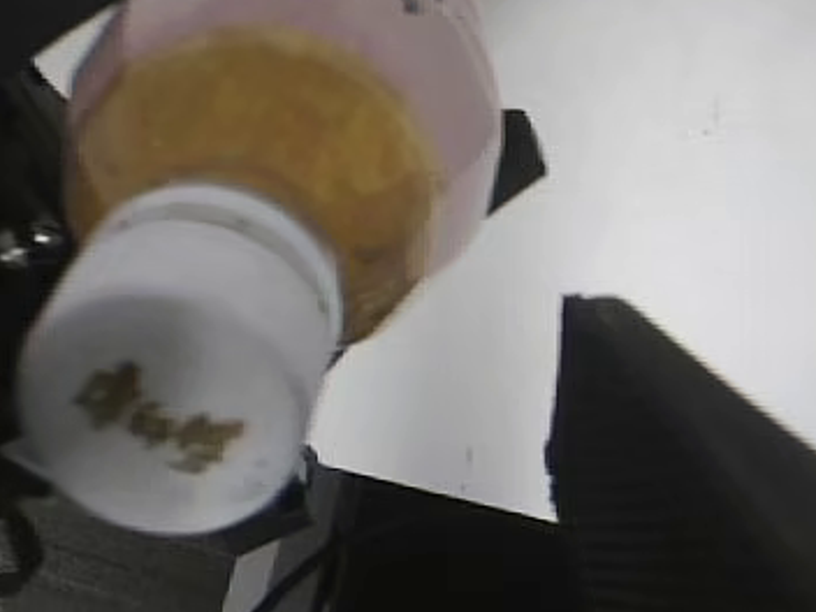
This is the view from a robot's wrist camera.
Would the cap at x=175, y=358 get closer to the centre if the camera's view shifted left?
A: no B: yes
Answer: B
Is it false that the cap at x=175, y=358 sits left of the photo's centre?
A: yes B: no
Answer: B
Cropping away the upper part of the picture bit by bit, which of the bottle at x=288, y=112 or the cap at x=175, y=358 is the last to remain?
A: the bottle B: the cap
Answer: B
